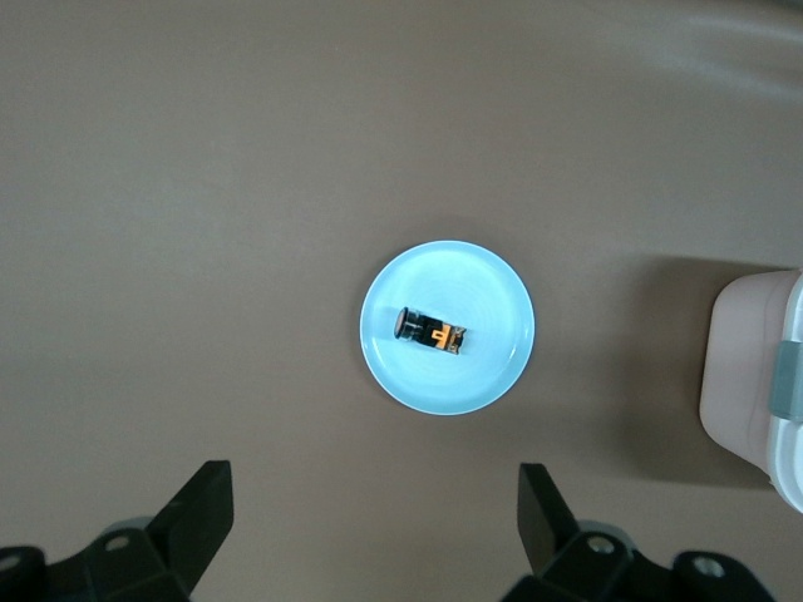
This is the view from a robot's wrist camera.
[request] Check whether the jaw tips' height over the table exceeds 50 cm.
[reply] No
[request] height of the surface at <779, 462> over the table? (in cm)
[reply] About 14.4 cm
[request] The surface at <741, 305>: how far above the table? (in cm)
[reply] About 5.8 cm
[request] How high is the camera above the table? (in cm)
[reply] About 52.8 cm
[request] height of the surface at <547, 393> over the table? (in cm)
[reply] About 0.0 cm
